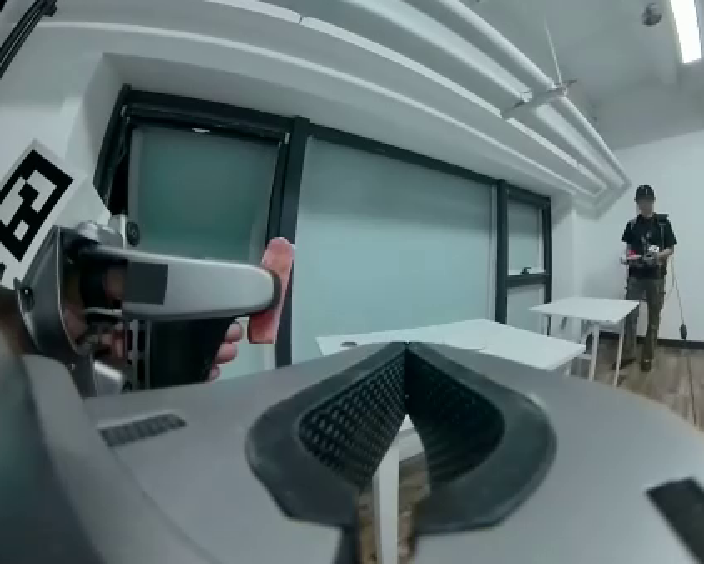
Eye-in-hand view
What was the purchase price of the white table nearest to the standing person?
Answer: The photo cannot show its price.
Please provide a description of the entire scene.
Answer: The photograph shows a room with white walls, dark-framed frosted windows and white pipes running along the ceiling. White tables stand in the room, and a person in a dark cap and dark shirt stands at the right. In the foreground are black textured gripper fingers, with a grey device and part of a hand at the left.
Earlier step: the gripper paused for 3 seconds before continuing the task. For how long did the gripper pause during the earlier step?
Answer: The gripper paused for 3 seconds.
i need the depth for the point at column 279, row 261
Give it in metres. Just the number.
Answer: 0.15
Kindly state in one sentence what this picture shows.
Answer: The picture shows a wide-angle view past a gripper into a white room with frosted windows, white tables and a person standing in the background.
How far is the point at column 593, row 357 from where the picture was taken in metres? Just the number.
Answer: 1.11
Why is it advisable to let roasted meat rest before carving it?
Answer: Resting allows the juices to redistribute, so that less liquid is lost when the meat is carved.
